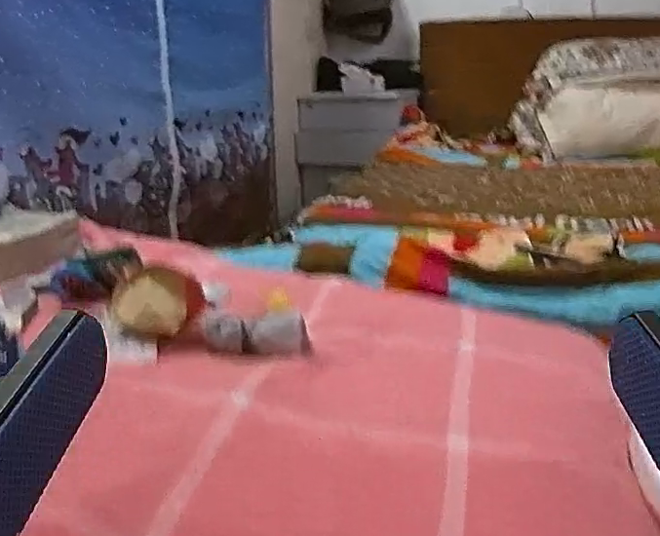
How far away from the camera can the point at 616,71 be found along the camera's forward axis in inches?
73.98

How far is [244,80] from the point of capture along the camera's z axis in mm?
1788

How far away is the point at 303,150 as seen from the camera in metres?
2.361

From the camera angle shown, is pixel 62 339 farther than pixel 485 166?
No

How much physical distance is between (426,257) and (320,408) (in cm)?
46.8

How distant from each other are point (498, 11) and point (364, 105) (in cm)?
80.7

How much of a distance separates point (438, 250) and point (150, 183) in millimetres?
840

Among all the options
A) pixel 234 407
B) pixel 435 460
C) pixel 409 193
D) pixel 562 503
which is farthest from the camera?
pixel 409 193

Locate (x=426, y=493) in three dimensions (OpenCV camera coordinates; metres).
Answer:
(0.039, 0.096, 0.238)

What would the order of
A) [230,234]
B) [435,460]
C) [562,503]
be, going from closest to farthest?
[562,503], [435,460], [230,234]

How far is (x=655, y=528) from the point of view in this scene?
231 millimetres

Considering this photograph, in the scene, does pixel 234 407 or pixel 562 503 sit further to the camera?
pixel 234 407

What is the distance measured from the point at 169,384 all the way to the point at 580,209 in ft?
3.692

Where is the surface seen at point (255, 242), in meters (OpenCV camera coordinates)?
(-0.246, -0.083, 1.992)

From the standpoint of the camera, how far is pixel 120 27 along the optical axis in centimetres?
118.4

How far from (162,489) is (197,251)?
0.335 m

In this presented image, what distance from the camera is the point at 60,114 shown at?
3.473 ft

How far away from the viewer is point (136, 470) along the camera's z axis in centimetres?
24.2

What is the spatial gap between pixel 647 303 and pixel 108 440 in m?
0.600

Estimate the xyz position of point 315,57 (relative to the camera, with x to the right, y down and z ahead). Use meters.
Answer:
(-0.067, -0.909, 2.501)

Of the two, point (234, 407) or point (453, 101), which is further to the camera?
point (453, 101)

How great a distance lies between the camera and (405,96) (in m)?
2.396

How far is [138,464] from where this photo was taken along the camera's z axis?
0.247m
